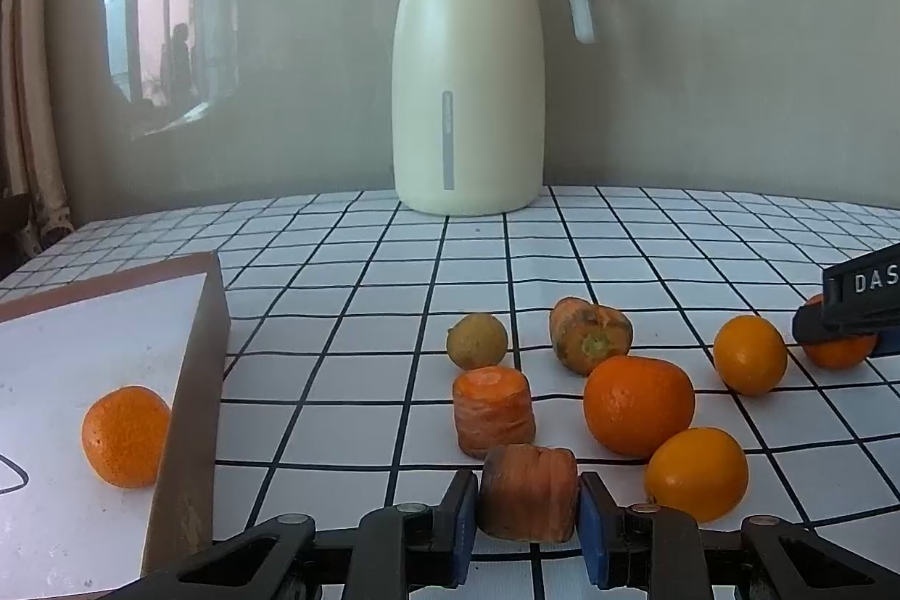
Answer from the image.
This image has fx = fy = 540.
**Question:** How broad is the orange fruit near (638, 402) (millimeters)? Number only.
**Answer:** 39

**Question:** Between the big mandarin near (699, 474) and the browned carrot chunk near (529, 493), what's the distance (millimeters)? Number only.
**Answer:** 57

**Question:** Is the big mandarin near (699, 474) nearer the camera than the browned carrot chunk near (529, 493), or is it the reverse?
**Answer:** browned carrot chunk

